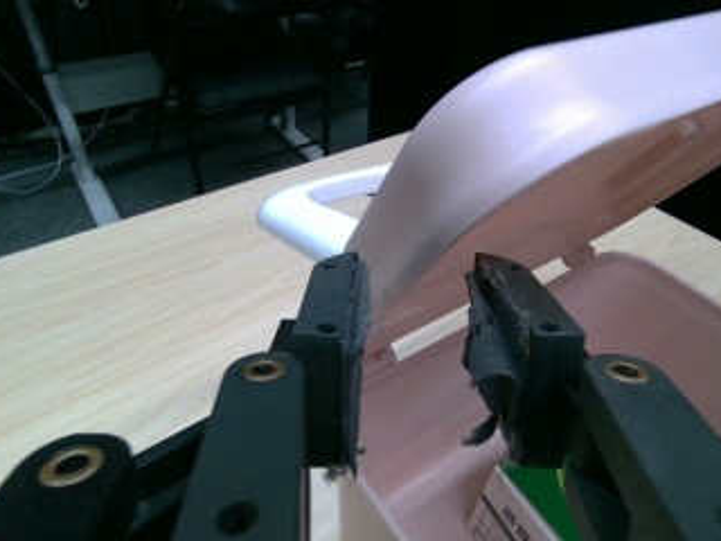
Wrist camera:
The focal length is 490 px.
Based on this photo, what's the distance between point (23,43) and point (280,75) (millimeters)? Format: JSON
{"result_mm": 899}
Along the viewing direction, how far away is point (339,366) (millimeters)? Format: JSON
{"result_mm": 75}
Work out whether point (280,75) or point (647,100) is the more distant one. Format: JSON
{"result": "point (280,75)"}
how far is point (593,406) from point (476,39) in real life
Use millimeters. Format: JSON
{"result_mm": 1286}
